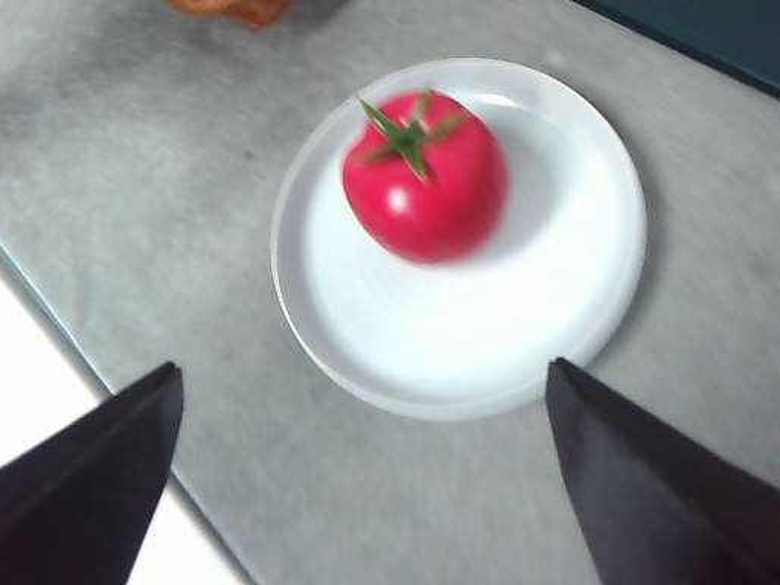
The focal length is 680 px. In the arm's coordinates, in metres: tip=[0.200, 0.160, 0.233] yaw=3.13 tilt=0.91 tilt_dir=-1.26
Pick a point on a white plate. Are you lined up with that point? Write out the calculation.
White plate: pixel (454, 340)
Going straight down, the gripper lands at: (541, 496)
Error right in the image ≈ -0.032 m
Error up in the image ≈ 0.070 m
Image right, in the arm's axes = (cos(yaw), sin(yaw)) = (cos(3.13), sin(3.13)) = (-1.000, 0.012)
Image up, in the arm's axes = (-sin(yaw), cos(yaw)) = (-0.012, -1.000)
Move = error right × image right + error up × image up = -0.032 × (-1.000, 0.012) + 0.070 × (-0.012, -1.000) = (0.031, -0.070) m
Target = tip + move = (0.200, 0.160) + (0.031, -0.070) = (0.231, 0.090) m
Distance to move = √(0.031² + (-0.070)²) = 0.077 m
Lined up (within 0.02 m)? 0.077 ≥ 0.02, so no
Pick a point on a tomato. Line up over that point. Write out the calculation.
Tomato: pixel (424, 174)
Going straight down, the gripper lands at: (541, 496)
Error right in the image ≈ -0.026 m
Error up in the image ≈ 0.126 m
Image right, in the arm's axes = (cos(yaw), sin(yaw)) = (cos(3.13), sin(3.13)) = (-1.000, 0.012)
Image up, in the arm's axes = (-sin(yaw), cos(yaw)) = (-0.012, -1.000)
Move = error right × image right + error up × image up = -0.026 × (-1.000, 0.012) + 0.126 × (-0.012, -1.000) = (0.024, -0.126) m
Target = tip + move = (0.200, 0.160) + (0.024, -0.126) = (0.224, 0.034) m
Distance to move = √(0.024² + (-0.126)²) = 0.128 m
Already lined up (within 0.02 m)? 0.128 ≥ 0.02, so no
